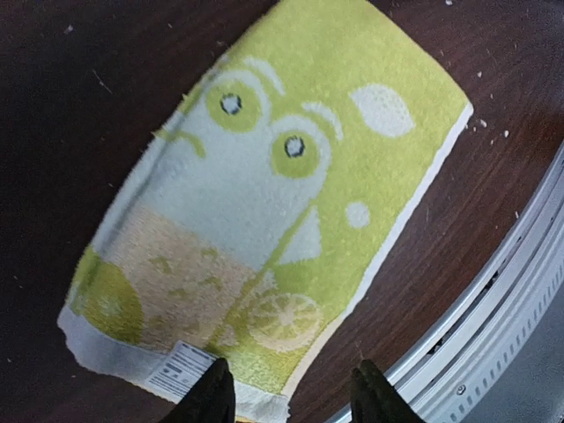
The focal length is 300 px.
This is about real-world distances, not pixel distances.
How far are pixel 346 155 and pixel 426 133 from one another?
0.05 meters

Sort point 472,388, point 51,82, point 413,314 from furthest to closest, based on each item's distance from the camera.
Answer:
point 472,388, point 413,314, point 51,82

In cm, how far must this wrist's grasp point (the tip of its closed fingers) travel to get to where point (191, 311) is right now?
5.7

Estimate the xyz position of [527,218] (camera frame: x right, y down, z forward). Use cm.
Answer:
(21.3, -0.1, 20.7)

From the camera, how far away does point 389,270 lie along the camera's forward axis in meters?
0.17

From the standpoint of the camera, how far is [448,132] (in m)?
0.15

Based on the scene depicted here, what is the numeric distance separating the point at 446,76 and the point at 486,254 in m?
0.13

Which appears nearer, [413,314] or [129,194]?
[129,194]

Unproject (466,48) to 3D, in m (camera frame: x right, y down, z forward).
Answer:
(0.138, -0.134, 0.176)

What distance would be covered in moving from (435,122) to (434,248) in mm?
81

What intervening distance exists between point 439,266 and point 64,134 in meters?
0.23

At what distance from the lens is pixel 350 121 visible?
141mm

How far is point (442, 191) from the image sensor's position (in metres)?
0.18

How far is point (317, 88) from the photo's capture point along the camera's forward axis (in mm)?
136

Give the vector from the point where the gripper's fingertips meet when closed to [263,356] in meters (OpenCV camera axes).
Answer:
(-0.014, 0.015, 0.045)

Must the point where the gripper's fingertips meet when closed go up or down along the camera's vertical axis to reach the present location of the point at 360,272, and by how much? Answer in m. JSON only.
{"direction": "up", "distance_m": 0.026}

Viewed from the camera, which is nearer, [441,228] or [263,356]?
[263,356]

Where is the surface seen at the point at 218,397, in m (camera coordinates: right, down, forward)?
(-0.022, 0.054, 0.078)

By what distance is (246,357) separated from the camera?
0.14 meters

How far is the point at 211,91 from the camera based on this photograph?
122 millimetres

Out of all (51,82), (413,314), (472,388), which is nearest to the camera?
(51,82)

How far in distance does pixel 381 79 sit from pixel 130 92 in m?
0.13

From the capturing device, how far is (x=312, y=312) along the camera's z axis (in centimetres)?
14.3

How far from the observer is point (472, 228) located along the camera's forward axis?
7.35 inches

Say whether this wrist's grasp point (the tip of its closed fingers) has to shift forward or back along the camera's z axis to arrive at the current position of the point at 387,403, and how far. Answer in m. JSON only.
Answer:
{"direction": "back", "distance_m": 0.029}

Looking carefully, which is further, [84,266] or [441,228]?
[441,228]

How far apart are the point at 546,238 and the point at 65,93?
1.302 feet
